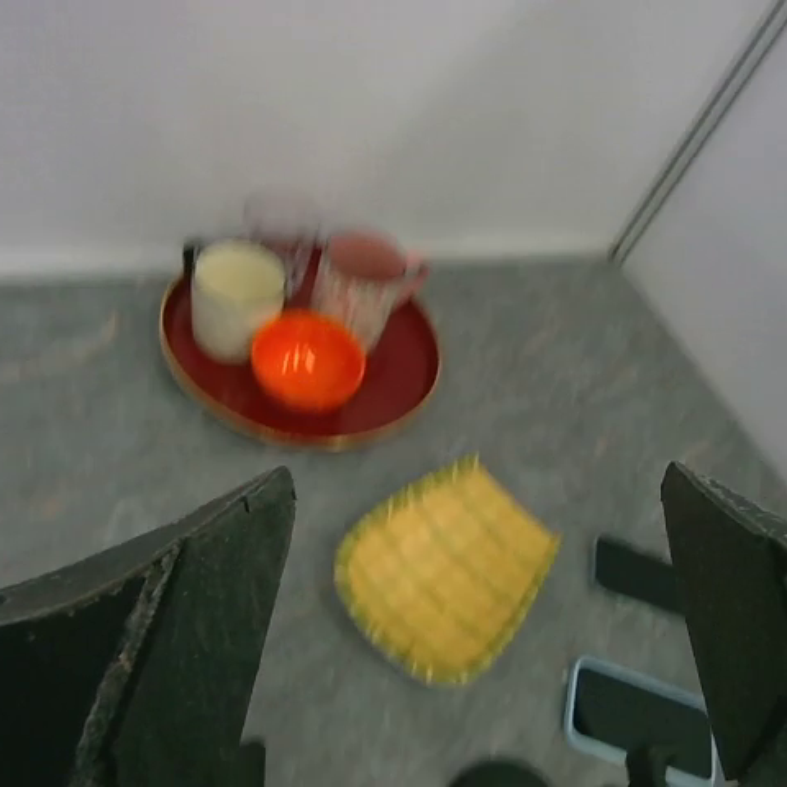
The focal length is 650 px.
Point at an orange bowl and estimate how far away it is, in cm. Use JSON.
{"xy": [309, 364], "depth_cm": 66.6}
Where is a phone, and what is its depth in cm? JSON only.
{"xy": [630, 573], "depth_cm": 69.0}
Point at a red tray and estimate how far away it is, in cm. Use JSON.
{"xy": [400, 377], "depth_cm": 74.1}
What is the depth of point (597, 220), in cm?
105.9
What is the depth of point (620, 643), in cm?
64.4
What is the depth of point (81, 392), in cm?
59.3
